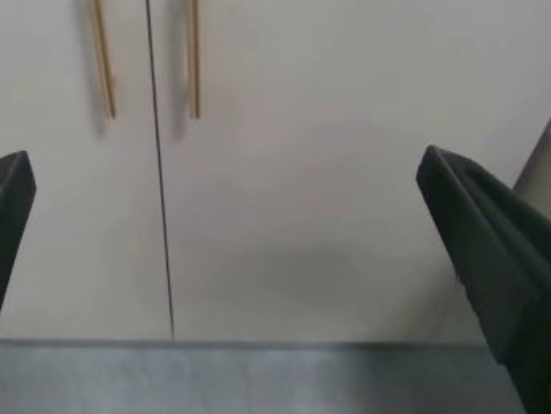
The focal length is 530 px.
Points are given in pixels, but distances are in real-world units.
How long would a straight line from the spot at pixel [45, 201] to the spot at pixel [60, 313] be? Reply in plain English. -> Roughly 0.240m in a straight line.
I need to know which is nearer the camera, the spot at pixel [60, 313] or the spot at pixel [45, 201]. Reply in plain English. -> I'd say the spot at pixel [45, 201].
Taking 0.3m as the threshold, is the spot at pixel [103, 122] beyond it from the camera? Answer yes or no. -> Yes.
Please tell me the depth of the spot at pixel [538, 52] as seen from the camera. Reply in plain English. -> It's about 0.492m away.
What depth would a depth sensor at the camera report for the spot at pixel [135, 158]? Reply in plain English. -> Somewhere near 0.521m.
